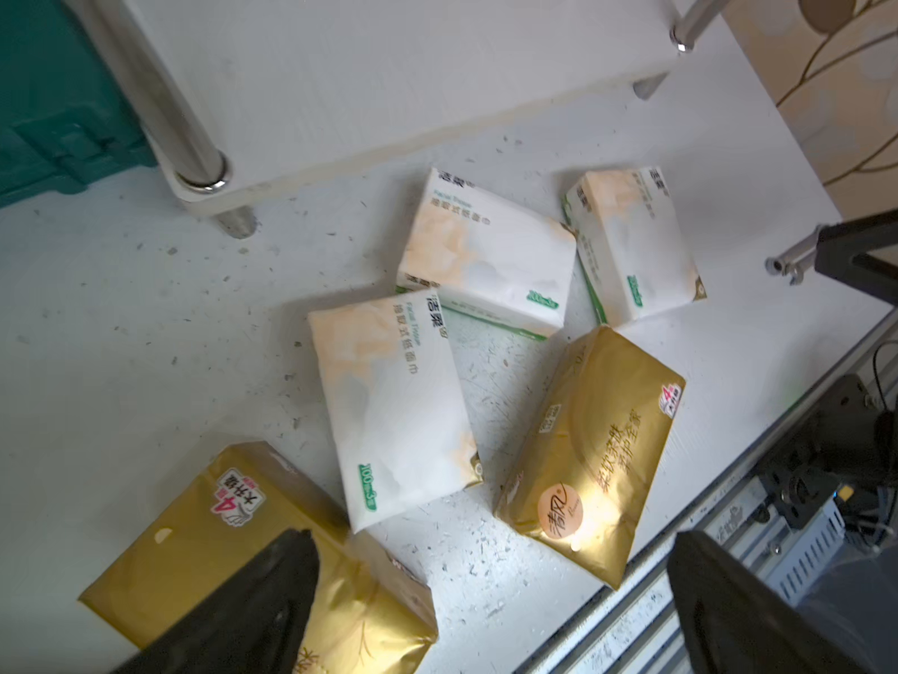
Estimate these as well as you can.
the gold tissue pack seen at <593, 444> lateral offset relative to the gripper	2.7 in right
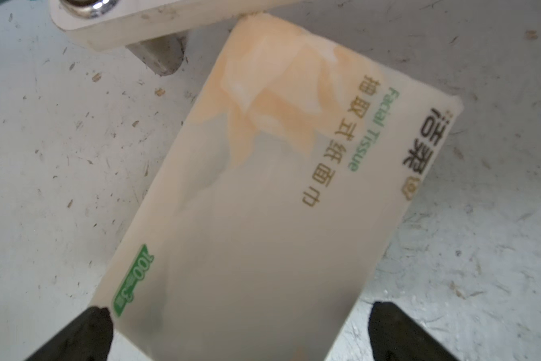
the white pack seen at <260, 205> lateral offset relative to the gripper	0.4 in right
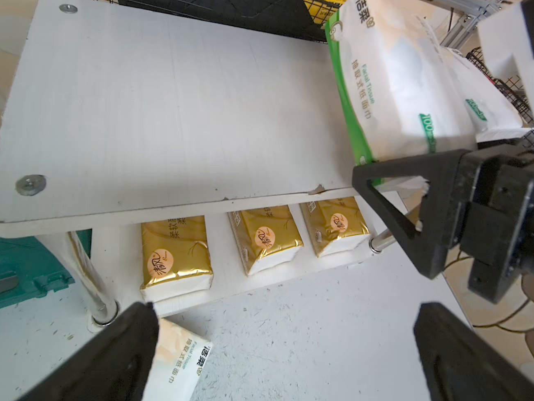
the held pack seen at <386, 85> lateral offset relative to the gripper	2.7 in right
